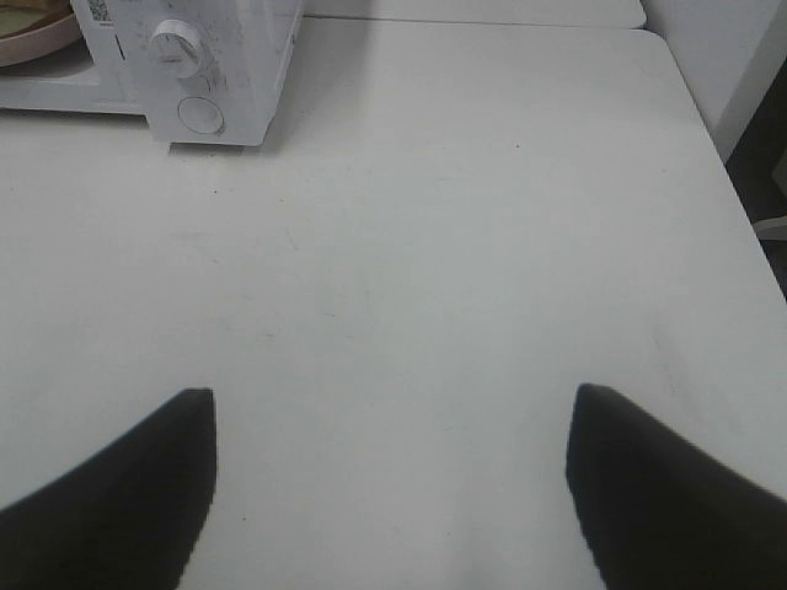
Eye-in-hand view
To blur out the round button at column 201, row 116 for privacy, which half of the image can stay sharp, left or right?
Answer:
right
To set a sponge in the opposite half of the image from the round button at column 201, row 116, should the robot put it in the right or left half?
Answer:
right
